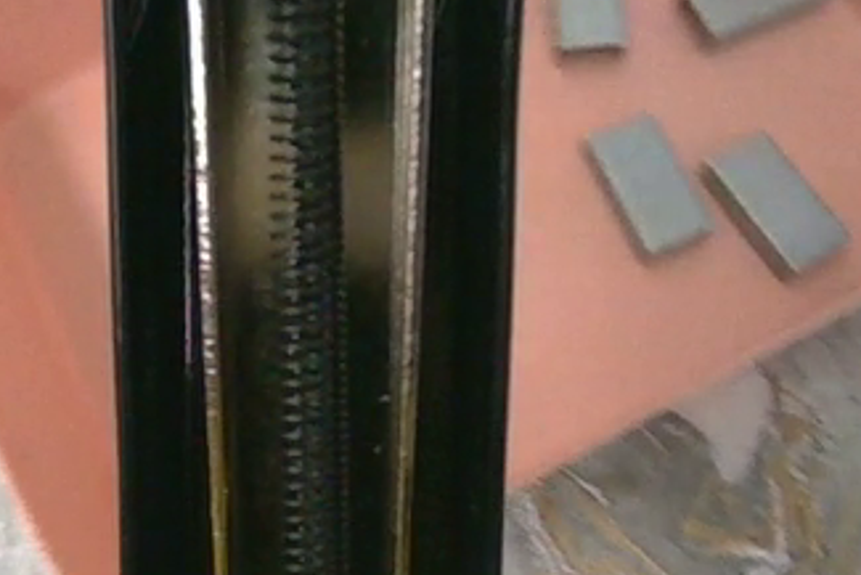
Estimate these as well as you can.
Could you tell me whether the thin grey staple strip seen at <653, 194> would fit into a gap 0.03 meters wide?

yes

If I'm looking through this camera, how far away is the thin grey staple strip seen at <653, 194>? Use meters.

around 0.187 meters

